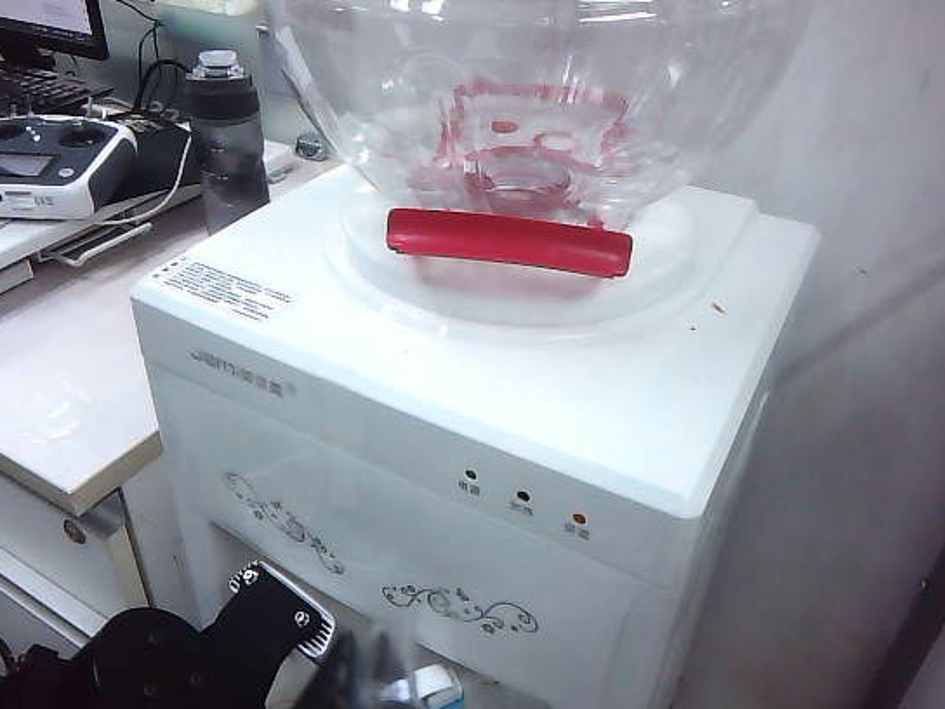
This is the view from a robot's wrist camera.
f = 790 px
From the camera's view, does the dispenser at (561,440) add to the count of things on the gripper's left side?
no
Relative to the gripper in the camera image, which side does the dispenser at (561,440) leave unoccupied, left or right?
left
